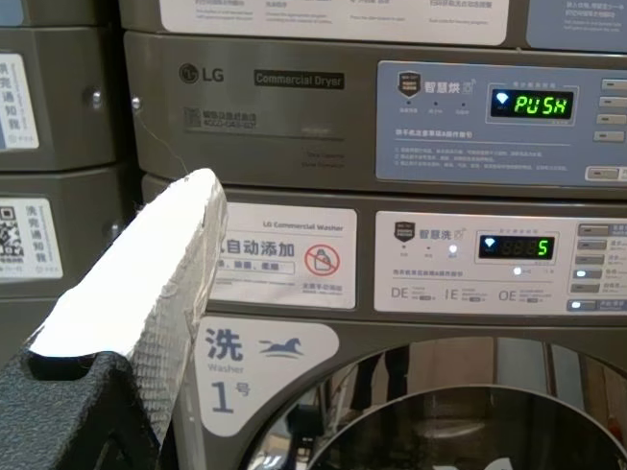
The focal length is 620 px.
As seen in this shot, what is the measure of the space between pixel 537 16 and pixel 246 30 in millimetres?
236

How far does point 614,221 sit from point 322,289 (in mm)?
279

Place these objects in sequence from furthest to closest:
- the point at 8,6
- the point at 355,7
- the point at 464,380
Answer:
the point at 464,380, the point at 8,6, the point at 355,7

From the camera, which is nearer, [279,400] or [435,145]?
[435,145]

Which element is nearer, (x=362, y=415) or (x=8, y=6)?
(x=8, y=6)

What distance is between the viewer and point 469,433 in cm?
66.9

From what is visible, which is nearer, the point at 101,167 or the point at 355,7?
the point at 355,7

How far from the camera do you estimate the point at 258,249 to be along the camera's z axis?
23.67 inches

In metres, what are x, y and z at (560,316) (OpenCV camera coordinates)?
(0.239, 0.079, 0.581)

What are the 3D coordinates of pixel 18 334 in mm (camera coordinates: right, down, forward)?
(-296, 100, 696)

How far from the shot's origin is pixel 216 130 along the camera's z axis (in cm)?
56.1

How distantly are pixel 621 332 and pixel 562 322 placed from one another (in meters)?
0.063

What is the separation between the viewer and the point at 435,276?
1.902 ft

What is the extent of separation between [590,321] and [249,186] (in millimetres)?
349

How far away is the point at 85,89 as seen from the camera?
1.982 feet

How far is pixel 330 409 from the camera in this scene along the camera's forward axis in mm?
670

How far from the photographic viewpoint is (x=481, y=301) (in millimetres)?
583

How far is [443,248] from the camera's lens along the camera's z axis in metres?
0.567

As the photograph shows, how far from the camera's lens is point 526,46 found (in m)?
0.483

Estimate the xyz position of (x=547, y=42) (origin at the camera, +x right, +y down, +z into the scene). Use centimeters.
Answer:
(19.0, -15.7, 47.9)

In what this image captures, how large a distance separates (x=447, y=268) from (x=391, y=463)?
25.6 centimetres

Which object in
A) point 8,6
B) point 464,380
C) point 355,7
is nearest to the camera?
point 355,7

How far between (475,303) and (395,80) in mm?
226
